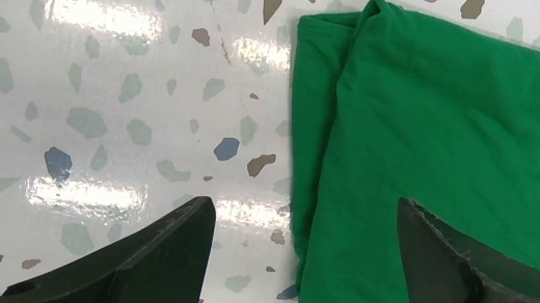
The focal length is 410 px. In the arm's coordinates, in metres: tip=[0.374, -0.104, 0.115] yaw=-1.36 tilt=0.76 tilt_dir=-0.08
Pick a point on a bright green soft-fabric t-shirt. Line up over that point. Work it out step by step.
Bright green soft-fabric t-shirt: at (505, 135)
Spot straight below the gripper: (266, 158)
Error right in the image: about 0.153 m
Error up in the image: about 0.013 m
Image right, in the arm's axes = (cos(yaw), sin(yaw)) = (cos(-1.36), sin(-1.36)) = (0.209, -0.978)
Image up, in the arm's axes = (-sin(yaw), cos(yaw)) = (0.978, 0.209)
Move = error right * image right + error up * image up = 0.153 * (0.209, -0.978) + 0.013 * (0.978, 0.209) = (0.045, -0.147) m
Goal = tip + move = (0.374, -0.104) + (0.045, -0.147) = (0.419, -0.251) m
Length of the move = sqrt(0.045^2 + (-0.147)^2) = 0.154 m
Already lined up (within 0.02 m)? 0.154 >= 0.02, so no
